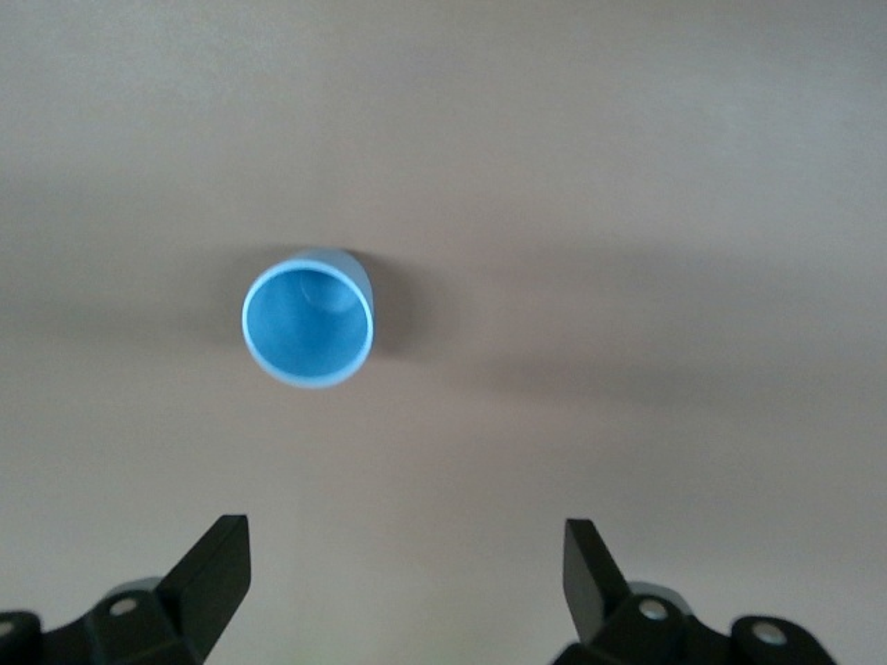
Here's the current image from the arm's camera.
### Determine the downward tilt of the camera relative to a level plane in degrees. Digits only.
70

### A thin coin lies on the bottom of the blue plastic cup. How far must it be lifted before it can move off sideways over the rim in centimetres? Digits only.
10

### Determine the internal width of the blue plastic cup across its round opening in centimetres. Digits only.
7

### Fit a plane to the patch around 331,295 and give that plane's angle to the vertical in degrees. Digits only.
88

